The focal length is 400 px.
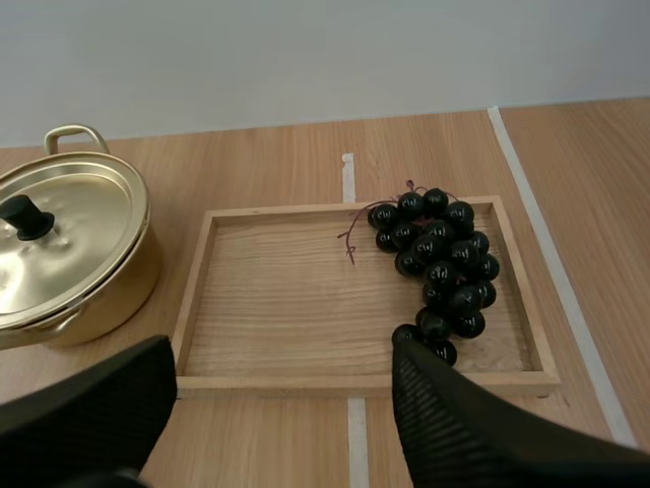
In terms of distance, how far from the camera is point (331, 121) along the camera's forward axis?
0.454 meters

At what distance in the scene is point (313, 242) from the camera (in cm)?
34.6

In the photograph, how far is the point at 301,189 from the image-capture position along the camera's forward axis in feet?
1.300

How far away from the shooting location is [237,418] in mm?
274

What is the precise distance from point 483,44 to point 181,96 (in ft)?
1.040

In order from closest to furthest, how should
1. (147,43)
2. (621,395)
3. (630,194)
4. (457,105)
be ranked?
(621,395) → (630,194) → (147,43) → (457,105)

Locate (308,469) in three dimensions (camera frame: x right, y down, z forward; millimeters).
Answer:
(-13, 142, 251)

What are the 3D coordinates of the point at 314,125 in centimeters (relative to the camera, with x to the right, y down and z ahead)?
(-1.6, -14.0, 45.3)

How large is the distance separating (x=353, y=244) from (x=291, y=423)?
0.149 m

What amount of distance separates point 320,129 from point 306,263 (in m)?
0.186

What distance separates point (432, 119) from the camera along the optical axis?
438 mm

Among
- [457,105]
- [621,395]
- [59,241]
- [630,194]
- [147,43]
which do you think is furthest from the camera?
[457,105]

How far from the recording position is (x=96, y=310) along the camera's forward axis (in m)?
0.286

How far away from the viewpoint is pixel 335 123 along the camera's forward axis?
0.451m

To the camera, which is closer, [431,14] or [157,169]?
[431,14]

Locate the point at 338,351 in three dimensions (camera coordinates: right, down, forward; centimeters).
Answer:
(0.8, 7.5, 28.7)

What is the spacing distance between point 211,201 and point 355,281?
0.583 feet

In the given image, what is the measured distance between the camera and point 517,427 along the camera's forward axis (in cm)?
6.5

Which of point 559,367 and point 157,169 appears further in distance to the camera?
point 157,169

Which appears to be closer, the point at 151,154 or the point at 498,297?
the point at 498,297

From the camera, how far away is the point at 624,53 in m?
0.386

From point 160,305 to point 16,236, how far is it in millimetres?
115

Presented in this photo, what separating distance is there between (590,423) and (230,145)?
16.17 inches
